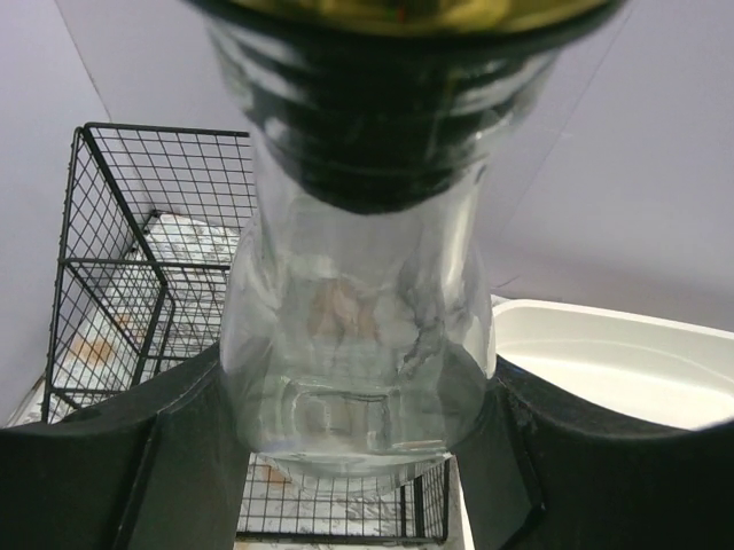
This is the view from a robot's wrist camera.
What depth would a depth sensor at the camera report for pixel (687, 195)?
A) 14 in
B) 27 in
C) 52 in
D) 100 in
A) 14 in
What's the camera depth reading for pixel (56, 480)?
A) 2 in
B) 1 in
A) 2 in
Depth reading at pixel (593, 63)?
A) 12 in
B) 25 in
A) 12 in
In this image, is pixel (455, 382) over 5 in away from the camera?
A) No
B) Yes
A) No
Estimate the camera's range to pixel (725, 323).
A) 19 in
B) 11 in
A) 19 in
